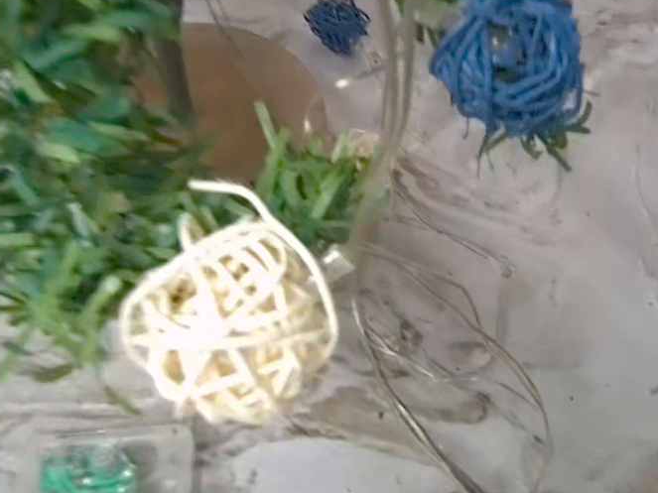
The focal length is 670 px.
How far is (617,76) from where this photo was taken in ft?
1.105

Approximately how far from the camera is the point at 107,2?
11.6 cm

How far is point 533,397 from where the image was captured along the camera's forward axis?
244 millimetres

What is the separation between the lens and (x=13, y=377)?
25.0 cm

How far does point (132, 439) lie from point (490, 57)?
0.177 meters

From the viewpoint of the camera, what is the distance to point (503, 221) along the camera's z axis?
11.32 inches

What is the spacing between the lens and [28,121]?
4.55 inches

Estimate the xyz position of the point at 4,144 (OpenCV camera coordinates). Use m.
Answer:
(-0.055, -0.017, 0.119)

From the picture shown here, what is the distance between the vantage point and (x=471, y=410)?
24.2 cm

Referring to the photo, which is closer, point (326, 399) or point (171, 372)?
point (171, 372)

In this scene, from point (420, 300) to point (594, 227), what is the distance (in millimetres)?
87

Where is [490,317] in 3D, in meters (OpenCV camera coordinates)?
(0.065, 0.026, 0.262)

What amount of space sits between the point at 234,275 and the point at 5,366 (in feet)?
0.558

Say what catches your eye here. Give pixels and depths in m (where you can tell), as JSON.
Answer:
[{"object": "blue ball", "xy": [509, 61], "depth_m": 0.124}, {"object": "clear battery box", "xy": [106, 481]}]

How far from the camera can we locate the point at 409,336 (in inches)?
10.16

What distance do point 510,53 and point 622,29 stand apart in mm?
280

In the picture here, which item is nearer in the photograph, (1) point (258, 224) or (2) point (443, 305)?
(1) point (258, 224)

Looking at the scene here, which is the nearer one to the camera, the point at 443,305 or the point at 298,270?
the point at 298,270
